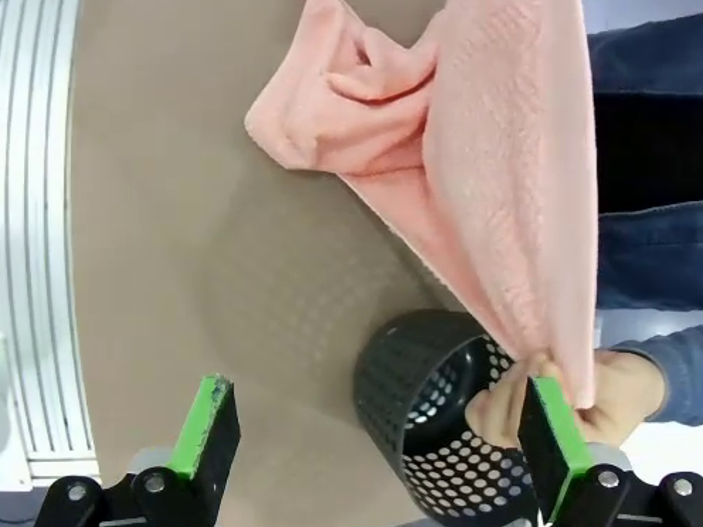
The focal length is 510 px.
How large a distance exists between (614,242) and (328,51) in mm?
410

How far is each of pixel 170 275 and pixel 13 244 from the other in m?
0.273

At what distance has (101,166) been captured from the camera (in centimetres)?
51.5

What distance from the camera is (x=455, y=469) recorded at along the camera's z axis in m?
0.627

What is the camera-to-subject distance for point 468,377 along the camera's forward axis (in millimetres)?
705

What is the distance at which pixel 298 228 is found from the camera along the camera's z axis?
60.4 cm

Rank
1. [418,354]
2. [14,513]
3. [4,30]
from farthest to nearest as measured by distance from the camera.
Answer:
[14,513], [4,30], [418,354]

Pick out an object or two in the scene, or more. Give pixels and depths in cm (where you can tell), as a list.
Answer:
- basket (438,431): 70.0 cm
- towel (501,121)

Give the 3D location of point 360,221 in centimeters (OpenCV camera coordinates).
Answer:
(1.1, -5.2, 63.1)

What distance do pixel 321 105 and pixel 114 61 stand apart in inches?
9.65

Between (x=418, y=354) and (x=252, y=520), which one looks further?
(x=252, y=520)

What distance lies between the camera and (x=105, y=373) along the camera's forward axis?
1.757ft

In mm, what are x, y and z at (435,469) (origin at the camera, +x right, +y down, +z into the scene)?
(110, 273, 634)

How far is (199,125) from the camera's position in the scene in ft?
1.808

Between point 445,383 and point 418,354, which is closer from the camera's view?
point 418,354

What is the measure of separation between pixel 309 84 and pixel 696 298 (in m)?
0.499

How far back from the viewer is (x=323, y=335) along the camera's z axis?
0.628m

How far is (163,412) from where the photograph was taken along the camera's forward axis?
22.22 inches
